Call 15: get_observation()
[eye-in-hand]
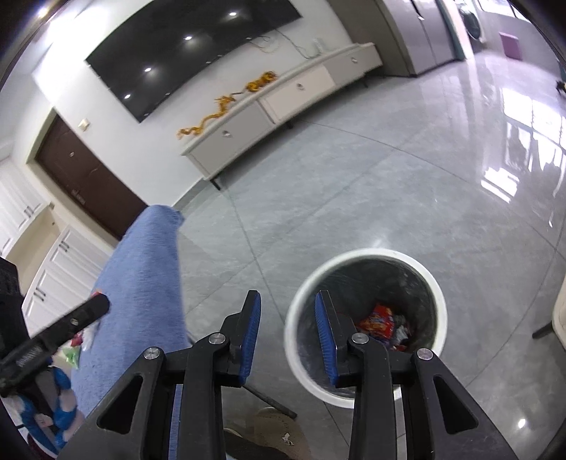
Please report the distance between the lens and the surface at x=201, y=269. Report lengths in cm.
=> Measured from the camera, the surface at x=201, y=269 is 106.3 cm away.
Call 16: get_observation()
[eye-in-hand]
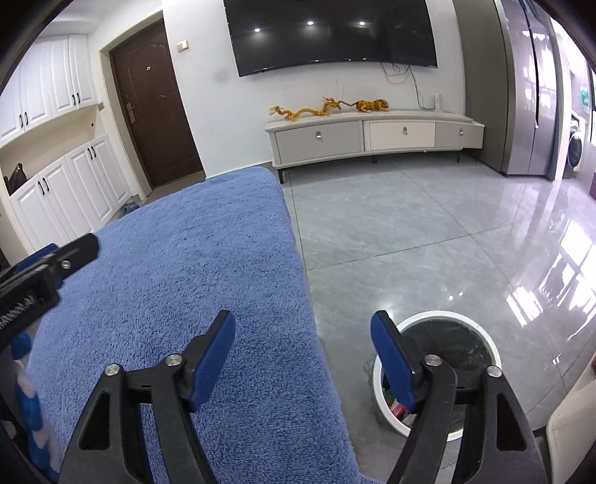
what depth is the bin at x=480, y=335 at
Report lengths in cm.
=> From the lens, the bin at x=480, y=335 is about 31.6 cm away.
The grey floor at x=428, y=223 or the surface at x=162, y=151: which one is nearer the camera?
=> Checking the grey floor at x=428, y=223 against the surface at x=162, y=151, the one with less depth is the grey floor at x=428, y=223.
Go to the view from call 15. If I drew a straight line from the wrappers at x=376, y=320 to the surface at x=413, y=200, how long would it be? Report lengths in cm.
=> A string stretched from the wrappers at x=376, y=320 to the surface at x=413, y=200 would measure 45.5 cm.
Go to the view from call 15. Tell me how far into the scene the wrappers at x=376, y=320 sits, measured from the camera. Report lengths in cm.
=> From where the picture was taken, the wrappers at x=376, y=320 are about 40.3 cm away.
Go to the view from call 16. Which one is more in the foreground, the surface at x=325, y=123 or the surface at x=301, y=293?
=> The surface at x=325, y=123 and the surface at x=301, y=293 differ in depth, and the closer of them is the surface at x=301, y=293.
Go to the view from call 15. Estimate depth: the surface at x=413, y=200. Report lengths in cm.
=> The photo places the surface at x=413, y=200 at a depth of 64.5 cm.
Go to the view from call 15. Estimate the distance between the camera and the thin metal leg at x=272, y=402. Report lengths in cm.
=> The distance from the camera to the thin metal leg at x=272, y=402 is 43.1 cm.
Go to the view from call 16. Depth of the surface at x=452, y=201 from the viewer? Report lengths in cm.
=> The camera depth at the surface at x=452, y=201 is 111.3 cm.
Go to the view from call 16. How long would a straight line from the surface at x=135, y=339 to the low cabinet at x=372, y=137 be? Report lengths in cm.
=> The straight-line distance between the surface at x=135, y=339 and the low cabinet at x=372, y=137 is 164.6 cm.
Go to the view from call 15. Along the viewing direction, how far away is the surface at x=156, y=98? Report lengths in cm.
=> From the lens, the surface at x=156, y=98 is about 113.2 cm away.
